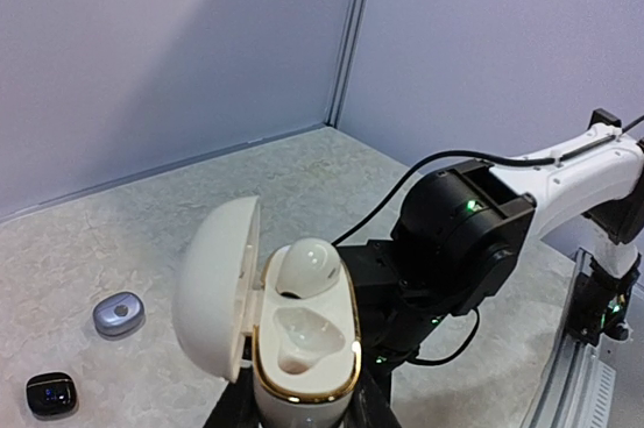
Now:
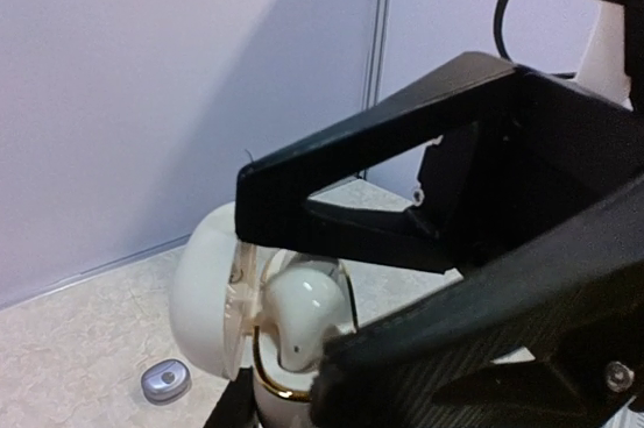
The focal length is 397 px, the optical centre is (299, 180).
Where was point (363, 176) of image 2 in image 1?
[334, 123]
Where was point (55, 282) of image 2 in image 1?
[12, 211]
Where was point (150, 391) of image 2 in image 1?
[102, 325]
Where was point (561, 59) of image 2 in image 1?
[547, 26]
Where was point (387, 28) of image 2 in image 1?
out of view
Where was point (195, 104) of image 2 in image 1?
[168, 32]
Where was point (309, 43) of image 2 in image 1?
out of view
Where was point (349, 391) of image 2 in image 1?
on the gripper
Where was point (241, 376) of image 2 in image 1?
on the gripper
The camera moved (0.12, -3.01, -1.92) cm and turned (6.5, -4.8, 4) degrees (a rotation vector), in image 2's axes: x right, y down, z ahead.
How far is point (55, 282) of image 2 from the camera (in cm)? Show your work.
Match in image 1: (12, 211)
Lens distortion: too large to triangulate
Depth by eye ≈ 58.1 cm
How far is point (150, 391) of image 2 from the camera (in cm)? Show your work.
Match in image 1: (102, 325)
Lens distortion: too large to triangulate
Depth by eye ≈ 40.2 cm
